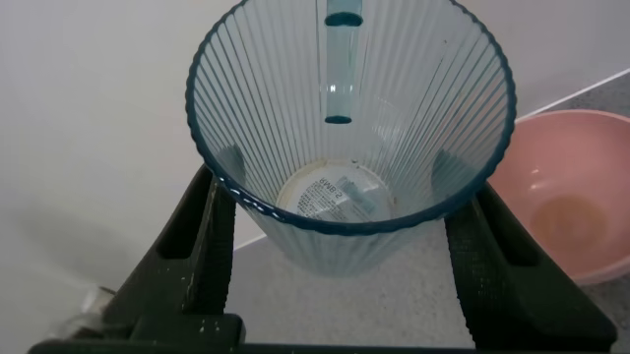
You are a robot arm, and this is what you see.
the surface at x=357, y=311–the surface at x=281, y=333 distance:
0.16 metres
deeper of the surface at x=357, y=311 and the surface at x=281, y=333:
The surface at x=281, y=333
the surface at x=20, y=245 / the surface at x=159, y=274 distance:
0.71 metres
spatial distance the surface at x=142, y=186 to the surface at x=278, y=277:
0.29 metres
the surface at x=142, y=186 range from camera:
0.48 metres
